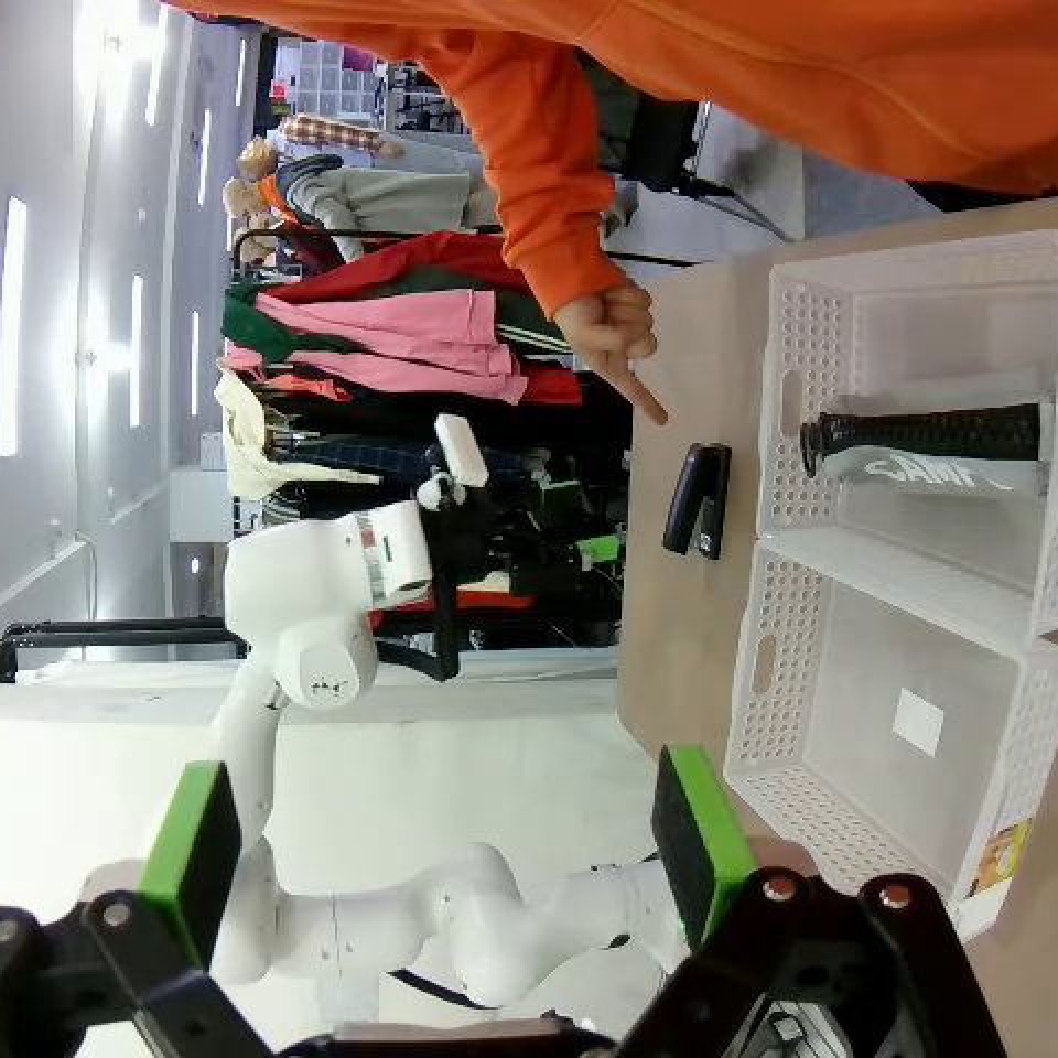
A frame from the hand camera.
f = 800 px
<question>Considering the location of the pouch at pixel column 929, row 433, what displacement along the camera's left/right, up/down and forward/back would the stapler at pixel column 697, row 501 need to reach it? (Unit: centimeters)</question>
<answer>Right 1.5 cm, up 1.9 cm and back 39.0 cm.</answer>
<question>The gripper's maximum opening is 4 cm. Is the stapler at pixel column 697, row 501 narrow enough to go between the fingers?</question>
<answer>No.</answer>
